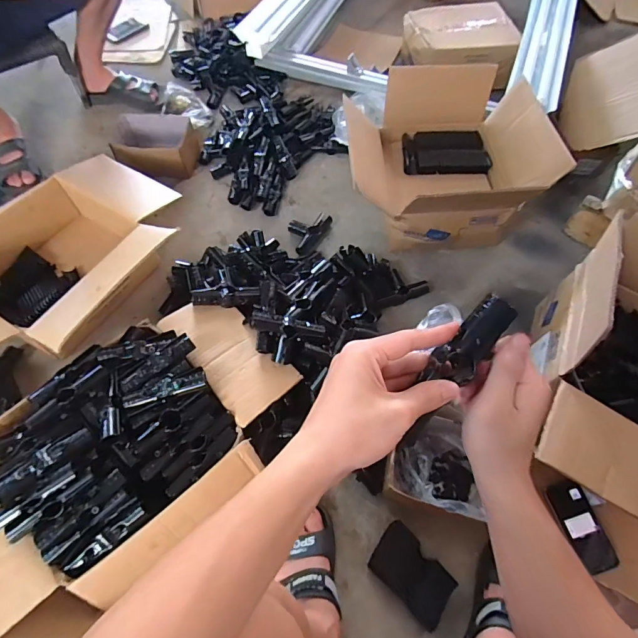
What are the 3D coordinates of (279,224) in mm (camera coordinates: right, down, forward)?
(-105, -255, 1074)

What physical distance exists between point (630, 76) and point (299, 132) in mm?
910

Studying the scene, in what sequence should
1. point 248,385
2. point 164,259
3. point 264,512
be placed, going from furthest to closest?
point 164,259
point 248,385
point 264,512

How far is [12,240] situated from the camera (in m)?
0.933

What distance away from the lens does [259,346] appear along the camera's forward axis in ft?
2.397

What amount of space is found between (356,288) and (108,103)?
1.073m

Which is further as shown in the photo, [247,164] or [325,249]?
[247,164]

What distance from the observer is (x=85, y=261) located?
972 millimetres

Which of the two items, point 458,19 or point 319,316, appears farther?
point 458,19

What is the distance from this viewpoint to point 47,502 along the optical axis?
558mm

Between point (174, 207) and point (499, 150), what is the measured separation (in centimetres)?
87.6

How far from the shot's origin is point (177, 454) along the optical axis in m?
0.623

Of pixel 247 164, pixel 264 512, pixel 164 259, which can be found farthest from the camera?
pixel 247 164

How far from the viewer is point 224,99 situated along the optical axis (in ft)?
4.327

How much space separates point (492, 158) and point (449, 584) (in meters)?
0.987

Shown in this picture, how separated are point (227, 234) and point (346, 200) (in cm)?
34.7

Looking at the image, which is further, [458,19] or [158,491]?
[458,19]

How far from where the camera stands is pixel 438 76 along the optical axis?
1.014 metres

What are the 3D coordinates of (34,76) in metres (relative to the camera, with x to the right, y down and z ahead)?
(-1.012, -0.863, 1.421)

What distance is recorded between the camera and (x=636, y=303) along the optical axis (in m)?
0.782

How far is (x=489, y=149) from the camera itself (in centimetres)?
107.2

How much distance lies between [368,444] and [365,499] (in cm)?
51.4

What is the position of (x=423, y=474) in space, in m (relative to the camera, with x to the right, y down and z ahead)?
(0.184, 0.275, 0.705)
